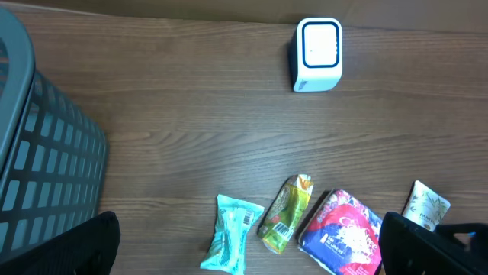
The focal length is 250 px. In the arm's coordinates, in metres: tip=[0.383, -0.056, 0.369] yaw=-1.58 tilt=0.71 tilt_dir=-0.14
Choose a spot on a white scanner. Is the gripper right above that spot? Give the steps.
White scanner: pixel (318, 53)
Going straight down, the gripper lands at: (220, 205)
Gap right in the image ≈ 0.171 m
Gap up in the image ≈ 0.280 m
Image right, in the arm's axes = (cos(yaw), sin(yaw)) = (cos(-1.58), sin(-1.58)) = (-0.009, -1.000)
Image up, in the arm's axes = (-sin(yaw), cos(yaw)) = (1.000, -0.009)
Move = gap right * image right + gap up * image up = 0.171 * (-0.009, -1.000) + 0.280 * (1.000, -0.009) = (0.278, -0.174) m
New position = tip + move = (0.383, -0.056) + (0.278, -0.174) = (0.661, -0.230) m
Distance to move = sqrt(0.278^2 + (-0.174)^2) = 0.328 m
Lined up (within 0.02 m)? 0.328 >= 0.02, so no
